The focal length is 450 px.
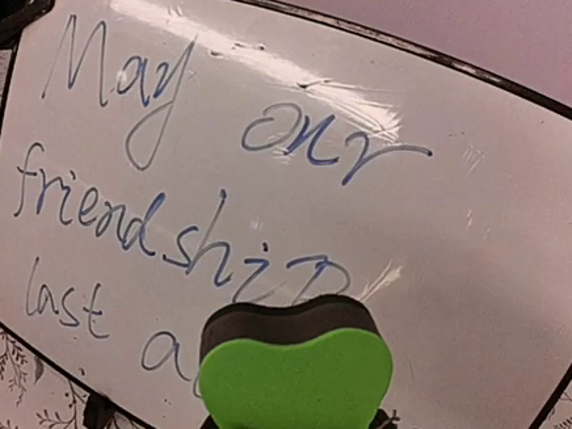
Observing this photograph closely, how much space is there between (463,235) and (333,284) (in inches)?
2.88

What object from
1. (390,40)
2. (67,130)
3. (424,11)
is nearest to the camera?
(390,40)

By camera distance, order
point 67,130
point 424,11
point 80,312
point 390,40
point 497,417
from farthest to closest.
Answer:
point 424,11
point 80,312
point 67,130
point 497,417
point 390,40

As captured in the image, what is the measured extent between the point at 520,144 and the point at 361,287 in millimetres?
110

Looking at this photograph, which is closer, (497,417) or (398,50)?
(398,50)

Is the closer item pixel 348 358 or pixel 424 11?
pixel 348 358

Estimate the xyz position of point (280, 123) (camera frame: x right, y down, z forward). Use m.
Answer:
(-0.003, -0.047, 0.228)

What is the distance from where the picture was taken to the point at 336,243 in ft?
0.764

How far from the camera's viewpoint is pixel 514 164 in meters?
0.197

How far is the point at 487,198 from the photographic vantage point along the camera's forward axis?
0.206 meters

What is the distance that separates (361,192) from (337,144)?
0.027 meters

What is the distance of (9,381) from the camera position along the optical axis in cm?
32.8

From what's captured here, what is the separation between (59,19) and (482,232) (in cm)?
29.1

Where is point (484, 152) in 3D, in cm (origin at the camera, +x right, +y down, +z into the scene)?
(9.6, -2.9, 20.1)

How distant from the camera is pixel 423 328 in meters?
0.229

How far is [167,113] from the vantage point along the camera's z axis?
24.7 cm

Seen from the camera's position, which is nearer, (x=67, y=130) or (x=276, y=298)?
(x=276, y=298)

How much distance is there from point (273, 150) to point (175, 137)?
6.0cm

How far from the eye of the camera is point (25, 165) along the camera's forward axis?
11.27 inches

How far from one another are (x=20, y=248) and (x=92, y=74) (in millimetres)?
151

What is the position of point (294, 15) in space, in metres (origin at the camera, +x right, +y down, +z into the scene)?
(0.004, -0.102, 0.215)

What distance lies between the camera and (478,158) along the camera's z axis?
0.666 ft

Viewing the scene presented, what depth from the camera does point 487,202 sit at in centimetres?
20.7
